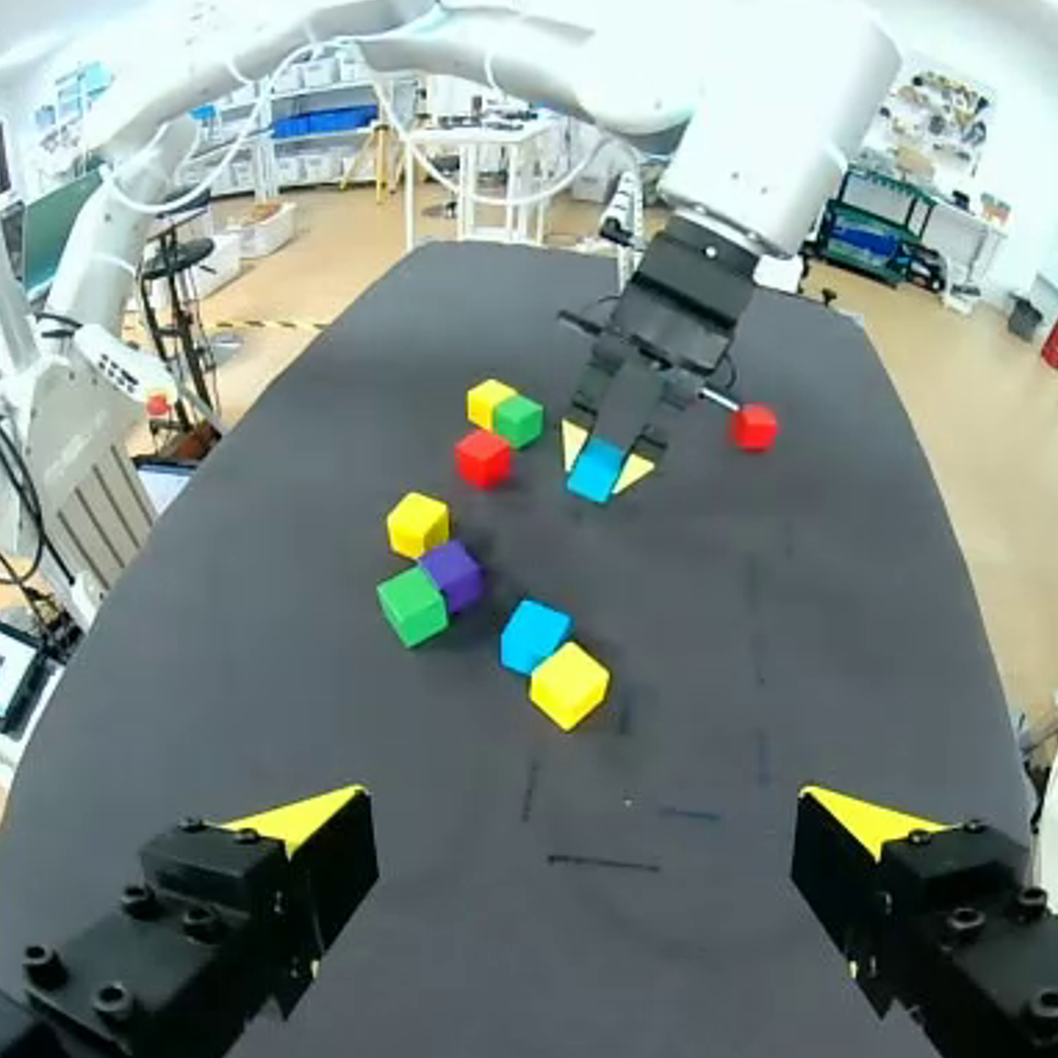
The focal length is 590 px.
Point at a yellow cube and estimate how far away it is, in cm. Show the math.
Location: (571, 682)
Edge pixels: (544, 709), (593, 660)
Apparent size = √((593 − 544)² + (709 − 660)²) = 69 px
Real size ≈ 3.8 cm
Depth = focal length × real size ÷ apparent size = 590 × 3.8 ÷ 69 = 32.5 cm
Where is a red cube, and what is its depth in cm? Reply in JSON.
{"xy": [486, 458], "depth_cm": 41.0}
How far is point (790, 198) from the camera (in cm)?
26.3
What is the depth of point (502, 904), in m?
0.258
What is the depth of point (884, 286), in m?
3.228
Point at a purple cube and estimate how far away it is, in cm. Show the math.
Location: (450, 563)
Edge pixels: (437, 546), (472, 603)
Apparent size = √((472 − 437)² + (603 − 546)²) = 67 px
Real size ≈ 4.1 cm
Depth = focal length × real size ÷ apparent size = 590 × 4.1 ÷ 67 = 36.1 cm
